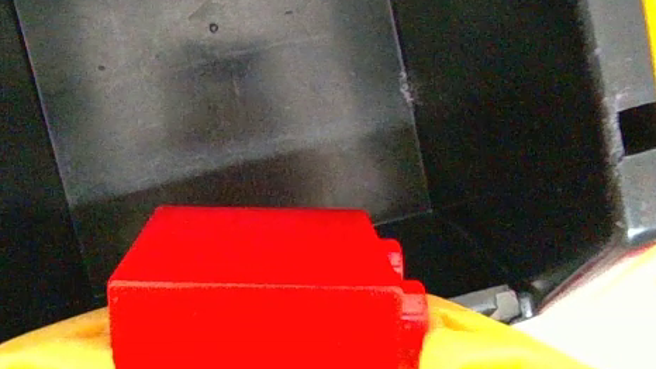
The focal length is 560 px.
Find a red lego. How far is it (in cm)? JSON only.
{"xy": [269, 328], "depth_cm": 6.6}
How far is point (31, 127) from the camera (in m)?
0.134
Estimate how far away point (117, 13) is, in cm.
14.4
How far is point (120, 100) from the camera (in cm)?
14.6
